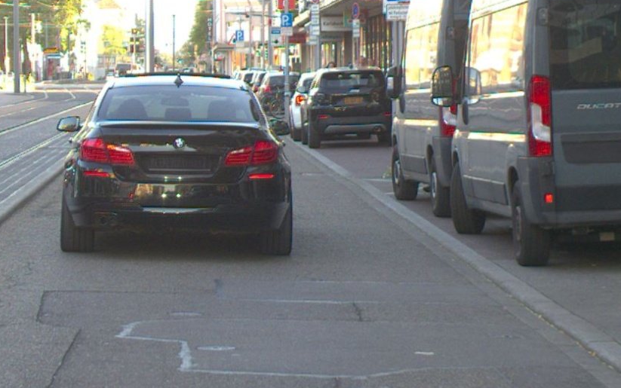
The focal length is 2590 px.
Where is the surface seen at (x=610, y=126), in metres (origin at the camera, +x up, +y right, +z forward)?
(0.50, 2.20, 19.12)

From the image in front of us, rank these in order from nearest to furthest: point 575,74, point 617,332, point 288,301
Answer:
1. point 617,332
2. point 288,301
3. point 575,74

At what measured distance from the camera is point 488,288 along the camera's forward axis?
19101mm

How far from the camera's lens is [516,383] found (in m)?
13.4

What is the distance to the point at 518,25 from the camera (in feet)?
69.8

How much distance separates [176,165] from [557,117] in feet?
9.60

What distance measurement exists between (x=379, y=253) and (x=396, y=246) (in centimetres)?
113

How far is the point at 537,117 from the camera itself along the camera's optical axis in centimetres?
1998

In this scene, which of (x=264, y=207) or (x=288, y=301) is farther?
(x=264, y=207)

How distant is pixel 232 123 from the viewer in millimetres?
19940

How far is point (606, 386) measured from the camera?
13383mm

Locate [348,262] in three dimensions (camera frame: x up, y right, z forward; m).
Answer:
(-0.55, 0.31, 21.16)

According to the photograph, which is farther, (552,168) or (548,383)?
(552,168)

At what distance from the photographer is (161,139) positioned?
64.7 feet

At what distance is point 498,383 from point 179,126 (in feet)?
23.3

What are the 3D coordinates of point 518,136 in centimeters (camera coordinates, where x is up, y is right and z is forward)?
(47, 170, 2125)

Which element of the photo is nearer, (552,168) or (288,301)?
(288,301)

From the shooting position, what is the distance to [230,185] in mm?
19797

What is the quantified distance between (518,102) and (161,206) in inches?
129

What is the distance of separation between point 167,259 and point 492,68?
3548mm

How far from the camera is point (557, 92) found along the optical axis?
19.0 m

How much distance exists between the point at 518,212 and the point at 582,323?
213 inches

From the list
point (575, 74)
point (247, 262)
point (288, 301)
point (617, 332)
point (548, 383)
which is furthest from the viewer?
point (247, 262)
